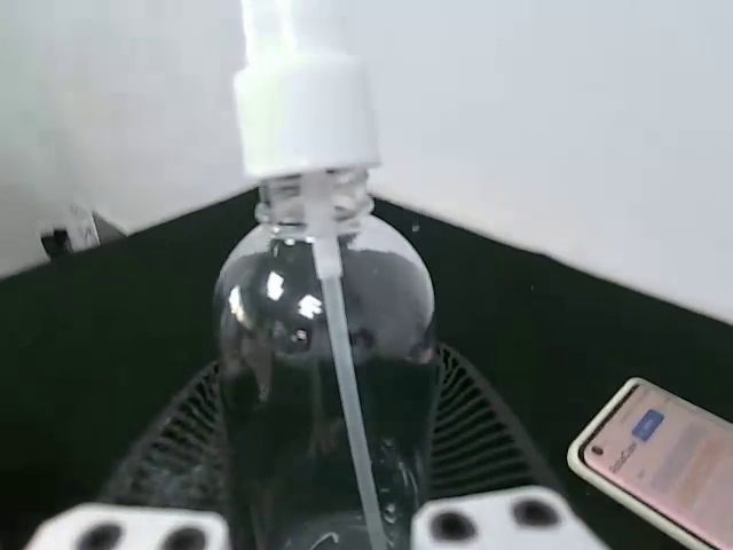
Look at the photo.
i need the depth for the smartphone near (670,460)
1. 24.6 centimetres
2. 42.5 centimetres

1

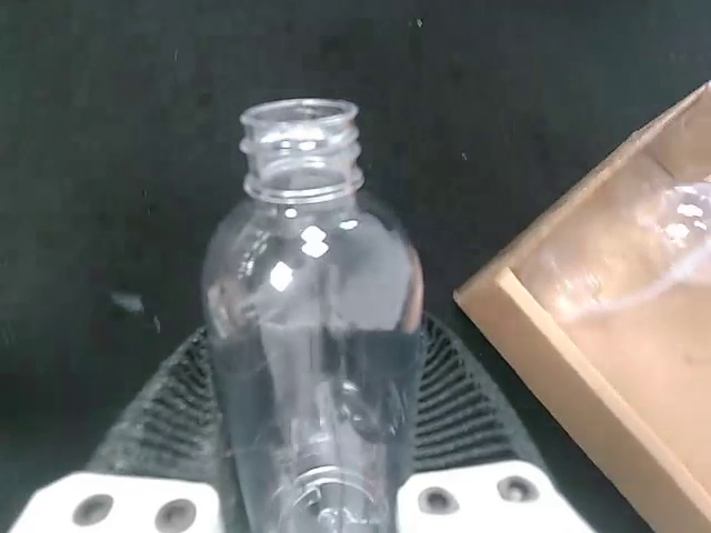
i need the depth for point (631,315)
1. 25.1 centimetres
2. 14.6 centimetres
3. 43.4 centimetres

1

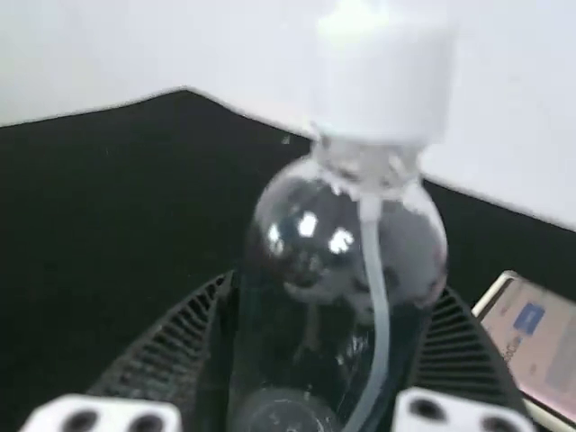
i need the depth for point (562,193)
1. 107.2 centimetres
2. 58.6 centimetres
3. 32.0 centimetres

3

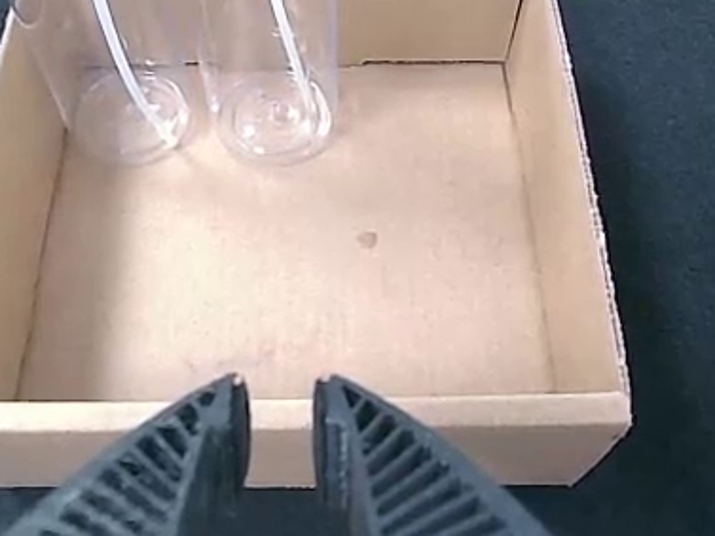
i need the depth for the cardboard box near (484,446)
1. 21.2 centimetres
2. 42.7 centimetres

1

